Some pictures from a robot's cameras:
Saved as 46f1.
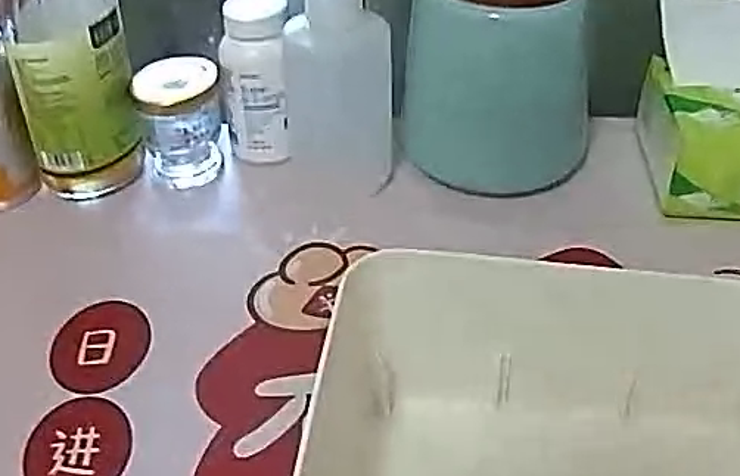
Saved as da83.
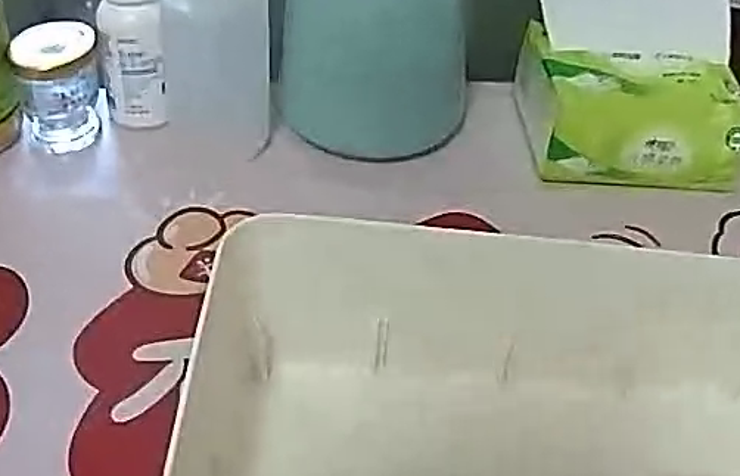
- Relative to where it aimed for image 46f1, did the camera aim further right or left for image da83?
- right
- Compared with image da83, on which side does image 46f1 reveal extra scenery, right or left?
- left
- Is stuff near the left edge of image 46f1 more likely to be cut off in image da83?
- yes
